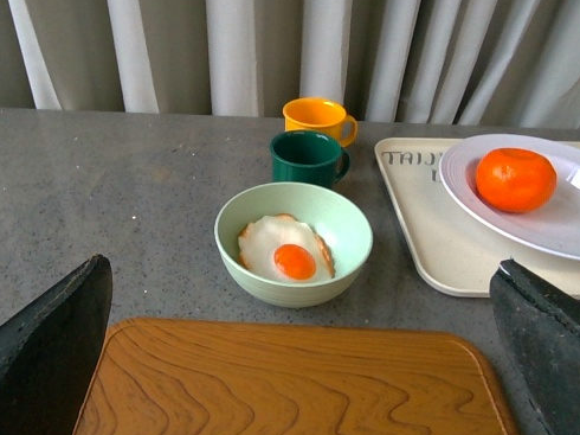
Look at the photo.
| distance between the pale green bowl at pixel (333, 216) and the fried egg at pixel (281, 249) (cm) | 6.1 |
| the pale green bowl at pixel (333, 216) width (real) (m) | 0.125 |
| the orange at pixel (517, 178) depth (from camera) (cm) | 47.0 |
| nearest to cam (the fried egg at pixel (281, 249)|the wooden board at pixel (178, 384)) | wooden board |
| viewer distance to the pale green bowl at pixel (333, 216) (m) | 0.439 |
